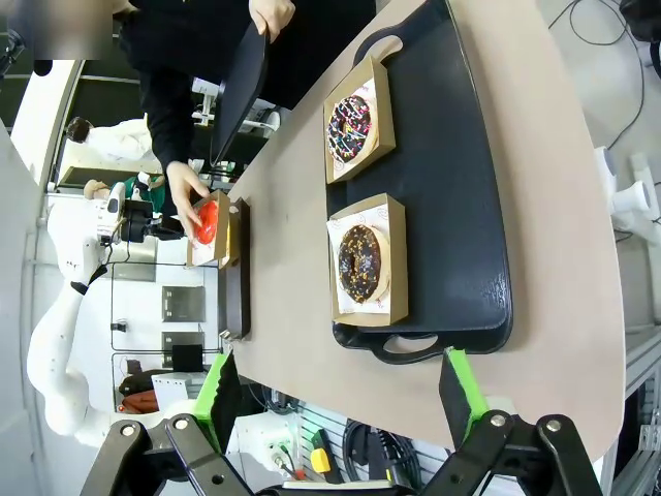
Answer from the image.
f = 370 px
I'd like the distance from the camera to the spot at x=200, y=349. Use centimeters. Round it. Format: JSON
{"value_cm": 261}

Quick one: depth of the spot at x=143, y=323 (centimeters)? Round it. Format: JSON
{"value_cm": 422}

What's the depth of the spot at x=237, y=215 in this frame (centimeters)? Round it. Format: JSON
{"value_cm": 103}

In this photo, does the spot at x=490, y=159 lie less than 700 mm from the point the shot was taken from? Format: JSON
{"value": true}

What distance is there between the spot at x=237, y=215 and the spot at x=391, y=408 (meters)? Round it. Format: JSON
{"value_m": 0.75}

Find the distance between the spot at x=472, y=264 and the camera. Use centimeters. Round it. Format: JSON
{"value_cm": 34}

